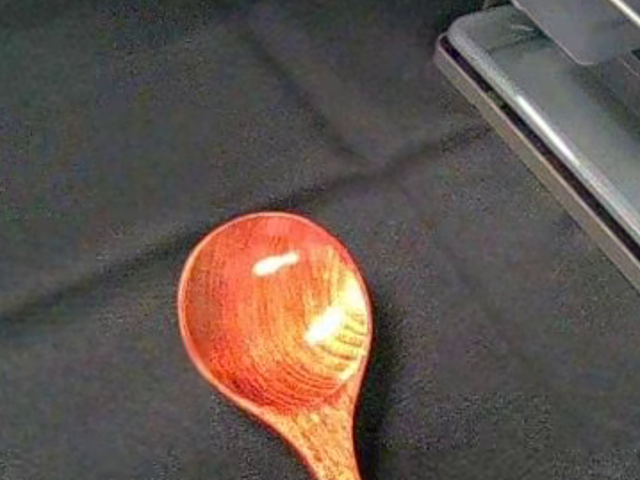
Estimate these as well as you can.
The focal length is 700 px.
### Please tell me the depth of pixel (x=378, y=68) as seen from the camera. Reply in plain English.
Pixel (x=378, y=68) is at a depth of 32.4 cm.

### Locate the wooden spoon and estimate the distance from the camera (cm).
(x=273, y=316), 23.4 cm

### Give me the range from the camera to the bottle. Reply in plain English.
The camera can't see the bottle from here.

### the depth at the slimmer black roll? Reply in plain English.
No slimmer black roll in view, so I can't say.

